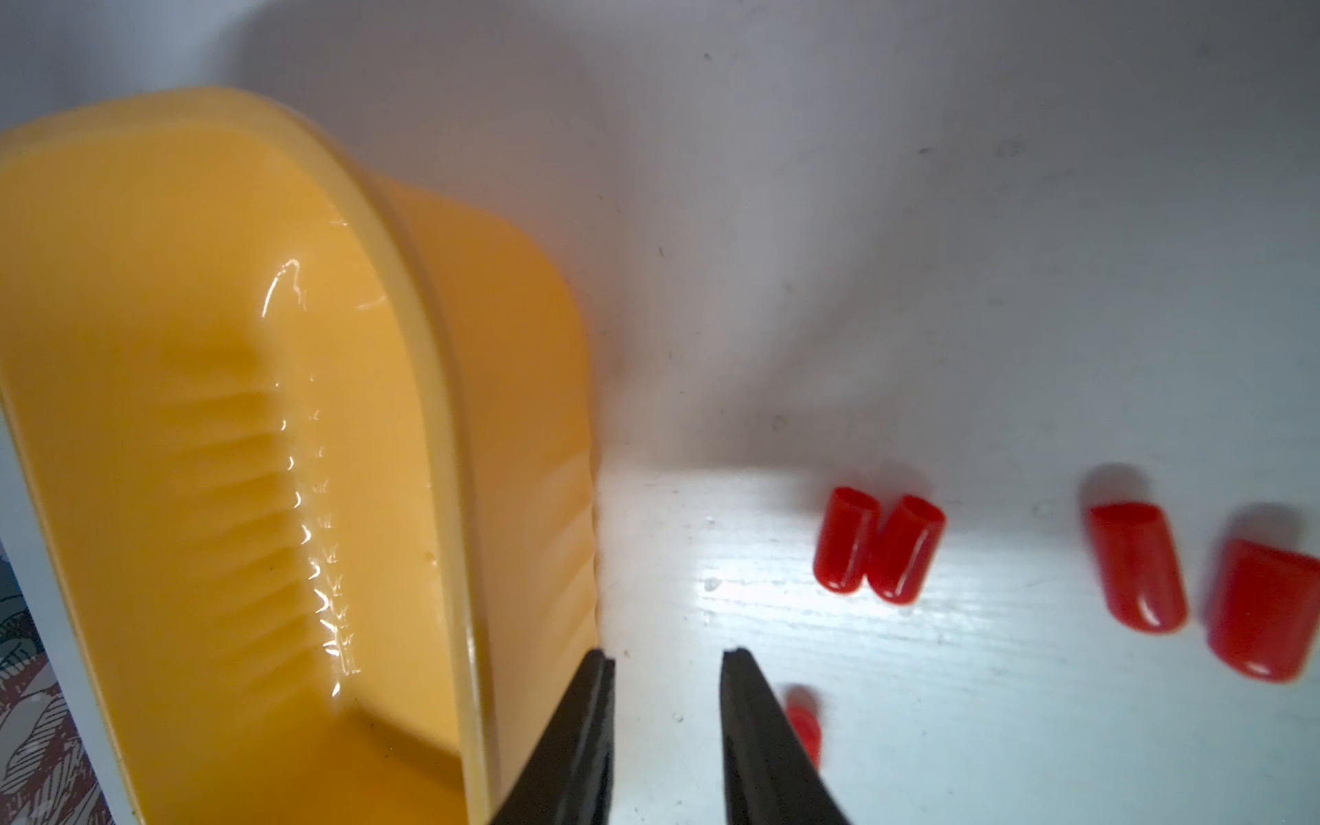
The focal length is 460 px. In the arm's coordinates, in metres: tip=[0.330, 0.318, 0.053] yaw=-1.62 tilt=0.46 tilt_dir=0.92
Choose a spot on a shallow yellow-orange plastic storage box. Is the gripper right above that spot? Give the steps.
Shallow yellow-orange plastic storage box: pixel (295, 348)
Spot straight below the gripper: (717, 567)
Gap right in the picture ~ -0.155 m
Gap up in the picture ~ 0.053 m
Picture right, in the arm's axes = (cos(yaw), sin(yaw)) = (cos(-1.62), sin(-1.62)) = (-0.049, -0.999)
Picture up, in the arm's axes = (-sin(yaw), cos(yaw)) = (0.999, -0.049)
Move = gap right * picture right + gap up * picture up = -0.155 * (-0.049, -0.999) + 0.053 * (0.999, -0.049) = (0.061, 0.152) m
Target = tip + move = (0.330, 0.318) + (0.061, 0.152) = (0.391, 0.470) m
Distance to move = sqrt(0.061**2 + 0.152**2) = 0.164 m
Lined up (within 0.02 m)? 0.164 >= 0.02, so no
